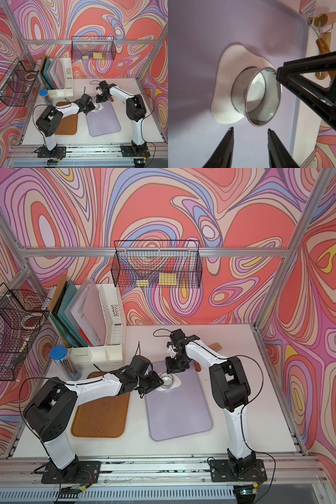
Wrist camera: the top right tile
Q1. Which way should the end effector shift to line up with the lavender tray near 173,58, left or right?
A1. left

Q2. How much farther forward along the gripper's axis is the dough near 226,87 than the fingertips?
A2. Approx. 4.4 centimetres.

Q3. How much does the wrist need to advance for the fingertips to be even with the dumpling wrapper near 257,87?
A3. 7.1 centimetres along the approach axis.

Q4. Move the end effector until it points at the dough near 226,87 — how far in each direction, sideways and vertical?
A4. Slide 3.1 centimetres to the left and 2.8 centimetres up.

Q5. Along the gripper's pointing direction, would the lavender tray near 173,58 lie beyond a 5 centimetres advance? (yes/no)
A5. No

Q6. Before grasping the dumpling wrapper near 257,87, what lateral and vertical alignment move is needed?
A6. 1.2 centimetres to the right and 1.3 centimetres up to line up with the dumpling wrapper near 257,87.

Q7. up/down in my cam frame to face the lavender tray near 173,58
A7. The gripper should go up.

